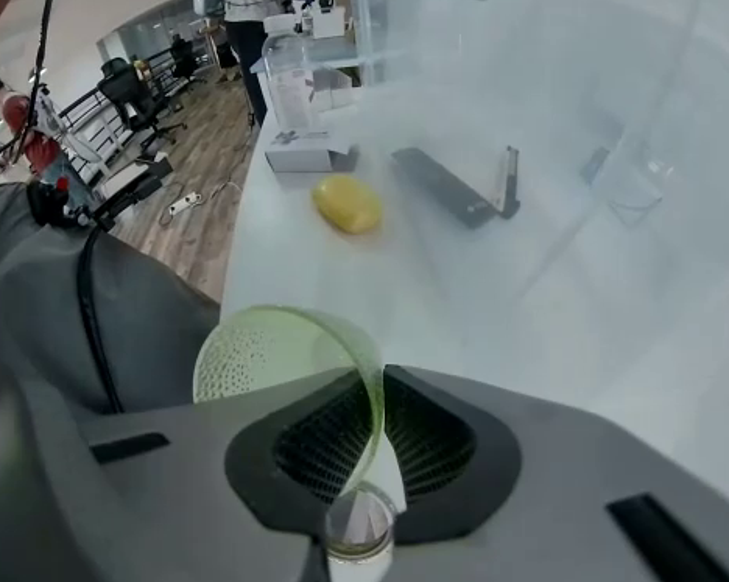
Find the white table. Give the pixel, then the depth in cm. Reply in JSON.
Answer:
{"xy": [285, 262], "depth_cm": 23.1}

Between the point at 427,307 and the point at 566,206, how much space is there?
0.833 ft

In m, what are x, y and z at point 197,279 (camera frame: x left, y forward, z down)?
(0.946, 1.189, -0.044)

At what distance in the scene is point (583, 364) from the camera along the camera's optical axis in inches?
6.46

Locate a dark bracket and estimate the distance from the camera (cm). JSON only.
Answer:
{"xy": [461, 189], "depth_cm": 25.8}

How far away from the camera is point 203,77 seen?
3383 mm

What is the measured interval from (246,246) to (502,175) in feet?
1.108

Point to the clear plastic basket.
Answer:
(625, 98)

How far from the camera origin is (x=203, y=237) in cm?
132.2

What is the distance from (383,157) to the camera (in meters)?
0.295

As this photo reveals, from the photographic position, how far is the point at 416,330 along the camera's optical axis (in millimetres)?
194

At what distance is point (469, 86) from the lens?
369mm

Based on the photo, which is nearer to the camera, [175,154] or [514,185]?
[514,185]

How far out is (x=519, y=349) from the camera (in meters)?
0.179

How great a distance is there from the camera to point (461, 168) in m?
0.275

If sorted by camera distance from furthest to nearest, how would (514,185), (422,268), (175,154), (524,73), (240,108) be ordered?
(240,108)
(175,154)
(524,73)
(514,185)
(422,268)

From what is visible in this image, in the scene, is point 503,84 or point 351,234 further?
point 503,84

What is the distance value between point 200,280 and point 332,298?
4.333 ft

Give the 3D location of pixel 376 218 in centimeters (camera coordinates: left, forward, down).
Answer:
(-1.2, 23.2, -7.4)

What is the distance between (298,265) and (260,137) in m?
0.286
